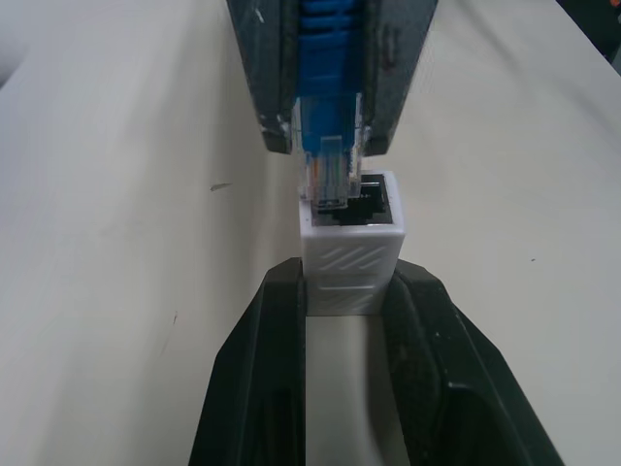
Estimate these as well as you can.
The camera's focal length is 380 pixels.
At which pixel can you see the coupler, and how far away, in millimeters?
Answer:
(351, 254), 76 mm
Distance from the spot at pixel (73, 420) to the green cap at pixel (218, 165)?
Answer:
green cap not visible
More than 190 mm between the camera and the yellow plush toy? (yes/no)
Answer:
not in frame
